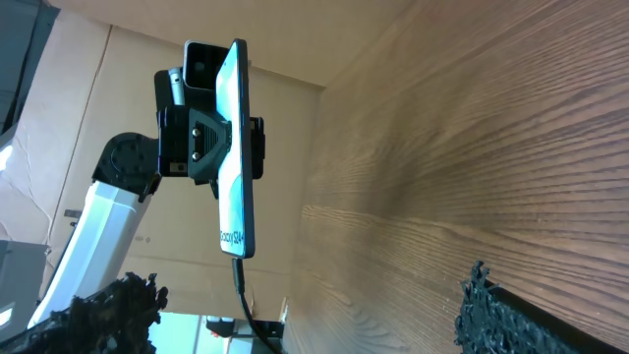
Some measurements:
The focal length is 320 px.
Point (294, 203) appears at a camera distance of 1050mm.
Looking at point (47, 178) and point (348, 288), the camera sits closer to point (348, 288).
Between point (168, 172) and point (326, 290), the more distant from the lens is point (326, 290).
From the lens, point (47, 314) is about 336mm away.
